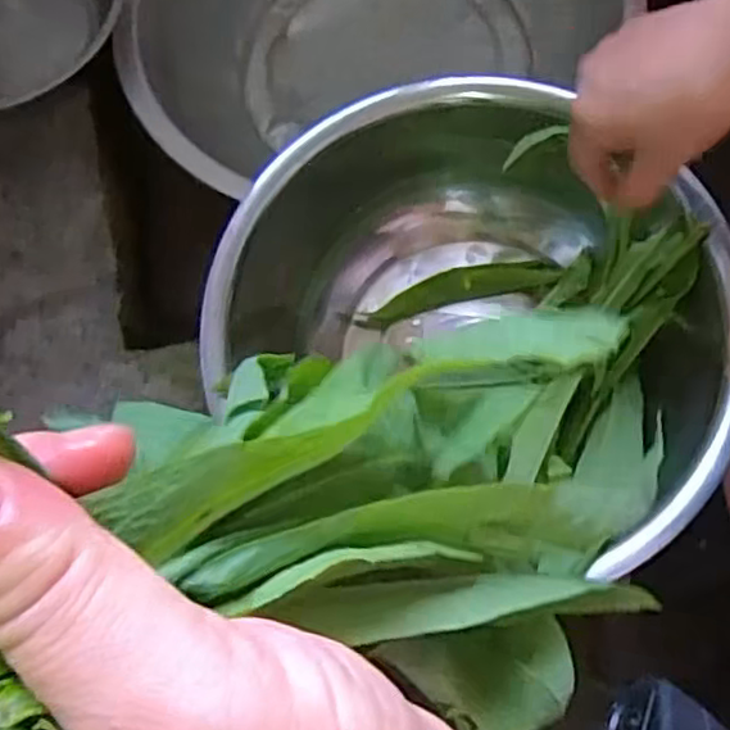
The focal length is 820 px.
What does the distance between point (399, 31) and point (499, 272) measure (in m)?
0.31

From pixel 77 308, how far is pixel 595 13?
513 mm

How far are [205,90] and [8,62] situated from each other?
0.529ft

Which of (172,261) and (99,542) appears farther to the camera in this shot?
(172,261)

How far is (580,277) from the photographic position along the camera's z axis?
534mm

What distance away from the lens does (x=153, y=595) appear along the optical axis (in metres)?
0.12

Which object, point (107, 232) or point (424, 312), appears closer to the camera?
point (424, 312)

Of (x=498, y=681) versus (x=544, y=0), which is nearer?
(x=498, y=681)

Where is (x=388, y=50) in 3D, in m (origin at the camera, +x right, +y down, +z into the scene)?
(0.022, -0.288, 0.733)

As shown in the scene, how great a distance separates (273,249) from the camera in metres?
0.63

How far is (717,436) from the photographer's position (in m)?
0.43

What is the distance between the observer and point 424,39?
28.66 inches

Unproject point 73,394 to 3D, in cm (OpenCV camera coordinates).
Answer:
(-19.6, 1.9, 57.4)

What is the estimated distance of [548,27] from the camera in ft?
2.44

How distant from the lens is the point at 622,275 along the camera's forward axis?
49.2 cm

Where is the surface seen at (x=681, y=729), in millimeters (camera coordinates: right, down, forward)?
(67, 76, 173)

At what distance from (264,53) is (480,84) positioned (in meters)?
0.32

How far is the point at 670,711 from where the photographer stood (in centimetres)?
17.5

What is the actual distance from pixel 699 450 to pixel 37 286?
0.46m

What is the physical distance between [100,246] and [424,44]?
1.109 ft

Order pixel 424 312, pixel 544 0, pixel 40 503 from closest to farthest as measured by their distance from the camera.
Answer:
pixel 40 503
pixel 424 312
pixel 544 0

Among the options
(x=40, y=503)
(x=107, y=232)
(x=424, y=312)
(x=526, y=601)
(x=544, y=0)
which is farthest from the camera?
(x=544, y=0)

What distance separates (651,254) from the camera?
485 mm
